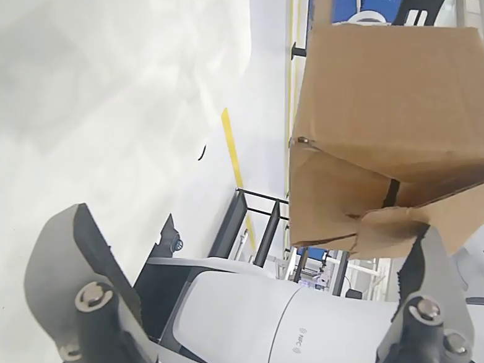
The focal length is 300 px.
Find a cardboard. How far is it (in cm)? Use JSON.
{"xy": [410, 128], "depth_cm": 10.2}
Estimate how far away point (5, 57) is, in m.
0.171
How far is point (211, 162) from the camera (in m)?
2.050
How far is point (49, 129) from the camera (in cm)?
21.7
